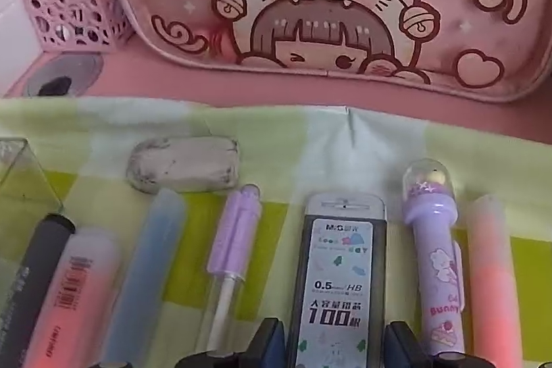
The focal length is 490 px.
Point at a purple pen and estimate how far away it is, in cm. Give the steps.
Pixel: (437, 262)
Edges: (416, 259), (460, 252)
Apparent size = sqrt((460 - 416)^2 + (259 - 252)^2) = 45 px
True size: about 1.7 cm
Depth = focal length * true size / apparent size = 490 * 1.7 / 45 = 18.5 cm
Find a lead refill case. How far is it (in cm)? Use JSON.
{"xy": [335, 321], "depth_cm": 14.4}
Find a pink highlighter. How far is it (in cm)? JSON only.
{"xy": [493, 282], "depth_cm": 16.9}
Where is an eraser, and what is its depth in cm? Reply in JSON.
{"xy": [183, 163], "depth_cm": 20.9}
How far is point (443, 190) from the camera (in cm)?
18.8
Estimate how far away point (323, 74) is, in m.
0.24
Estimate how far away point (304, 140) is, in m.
0.22
